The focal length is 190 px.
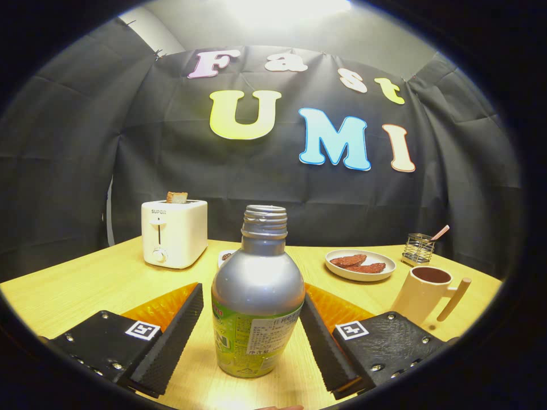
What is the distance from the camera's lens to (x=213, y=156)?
684 millimetres

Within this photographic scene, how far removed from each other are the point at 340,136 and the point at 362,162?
0.15 metres

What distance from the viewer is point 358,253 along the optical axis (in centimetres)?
52.3

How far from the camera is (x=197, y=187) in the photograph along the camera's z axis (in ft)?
2.23

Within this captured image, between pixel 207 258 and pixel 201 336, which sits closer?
pixel 201 336

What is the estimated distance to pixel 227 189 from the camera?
2.260 feet

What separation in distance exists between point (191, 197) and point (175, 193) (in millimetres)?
254

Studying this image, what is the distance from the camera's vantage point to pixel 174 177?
67.1cm

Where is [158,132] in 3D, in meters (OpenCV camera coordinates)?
(-0.501, -0.382, 0.662)

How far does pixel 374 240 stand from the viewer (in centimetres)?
73.1

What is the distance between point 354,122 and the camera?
733 millimetres

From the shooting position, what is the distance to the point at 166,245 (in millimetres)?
339

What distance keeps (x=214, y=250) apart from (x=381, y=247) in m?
0.62

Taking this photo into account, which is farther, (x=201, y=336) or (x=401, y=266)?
(x=401, y=266)

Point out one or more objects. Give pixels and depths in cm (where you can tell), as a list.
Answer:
- cup (425, 293)
- uncapped bottle (256, 296): 8.7 cm

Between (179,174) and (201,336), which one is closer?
(201,336)

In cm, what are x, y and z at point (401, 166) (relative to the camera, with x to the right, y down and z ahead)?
(64.2, -22.2, 75.1)

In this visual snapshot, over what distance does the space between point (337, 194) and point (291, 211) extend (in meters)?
0.20
